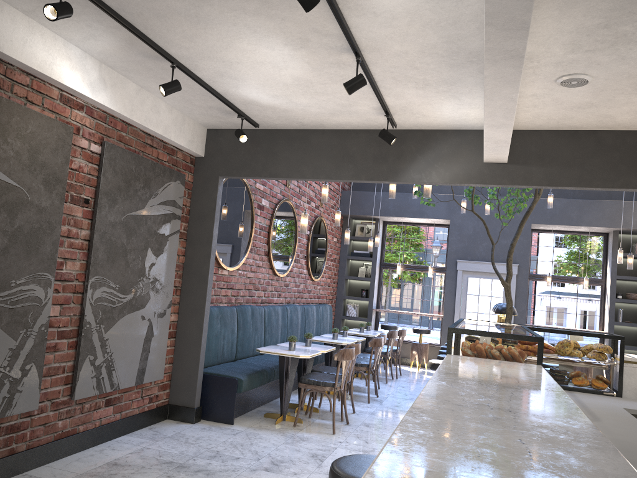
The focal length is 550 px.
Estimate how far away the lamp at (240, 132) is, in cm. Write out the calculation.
Endpoints: (240, 118), (245, 142)
Actual size ≈ 22.9 cm
Size in the image = √((245 - 240)² + (142 - 118)²) = 25 px
Depth = focal length · actual size / size in the image = 550 · 22.9 / 25 = 503.8 cm
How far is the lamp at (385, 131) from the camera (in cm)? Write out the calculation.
Endpoints: (389, 117), (379, 137)
Actual size ≈ 19.5 cm
Size in the image = √((389 - 379)² + (137 - 117)²) = 22 px
Depth = focal length · actual size / size in the image = 550 · 19.5 / 22 = 487.5 cm
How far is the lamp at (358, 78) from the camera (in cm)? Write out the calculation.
Endpoints: (359, 56), (344, 88)
Actual size ≈ 22.5 cm
Size in the image = √((359 - 344)² + (88 - 56)²) = 35 px
Depth = focal length · actual size / size in the image = 550 · 22.5 / 35 = 353.6 cm
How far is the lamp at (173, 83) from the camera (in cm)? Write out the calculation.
Endpoints: (172, 64), (179, 91)
Actual size ≈ 19.9 cm
Size in the image = √((179 - 172)² + (91 - 64)²) = 28 px
Depth = focal length · actual size / size in the image = 550 · 19.9 / 28 = 390.9 cm
